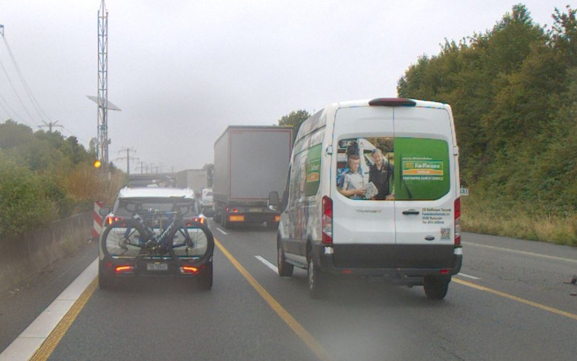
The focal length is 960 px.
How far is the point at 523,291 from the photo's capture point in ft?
50.9

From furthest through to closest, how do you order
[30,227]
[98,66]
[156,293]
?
[98,66] → [30,227] → [156,293]

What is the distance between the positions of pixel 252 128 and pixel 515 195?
1543 centimetres

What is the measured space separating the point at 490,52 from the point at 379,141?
5011 centimetres

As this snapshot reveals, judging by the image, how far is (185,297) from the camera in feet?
44.8

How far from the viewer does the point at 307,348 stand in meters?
9.56

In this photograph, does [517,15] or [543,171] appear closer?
[543,171]

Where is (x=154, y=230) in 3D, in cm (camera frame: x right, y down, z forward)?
(-197, 70, 1390)

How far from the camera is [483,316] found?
12408 mm

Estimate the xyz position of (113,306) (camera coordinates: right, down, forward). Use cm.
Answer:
(-236, 162, 1275)

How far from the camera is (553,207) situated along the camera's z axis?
3847 cm

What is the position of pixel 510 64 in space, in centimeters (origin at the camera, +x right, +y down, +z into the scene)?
(1367, -683, 6104)

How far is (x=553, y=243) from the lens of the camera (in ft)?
101

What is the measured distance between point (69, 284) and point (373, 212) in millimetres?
5451

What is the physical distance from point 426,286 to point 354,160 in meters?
2.32

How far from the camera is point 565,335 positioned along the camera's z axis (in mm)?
10775

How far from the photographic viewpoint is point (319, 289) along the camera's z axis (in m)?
13.7

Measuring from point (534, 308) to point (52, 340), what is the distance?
6.83 metres

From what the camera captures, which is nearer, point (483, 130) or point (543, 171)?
point (543, 171)

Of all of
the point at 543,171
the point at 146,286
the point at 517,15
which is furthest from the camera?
the point at 517,15

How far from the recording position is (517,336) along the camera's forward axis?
10587 millimetres

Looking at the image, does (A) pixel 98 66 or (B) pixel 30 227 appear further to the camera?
(A) pixel 98 66

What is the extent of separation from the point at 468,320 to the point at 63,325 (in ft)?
16.2
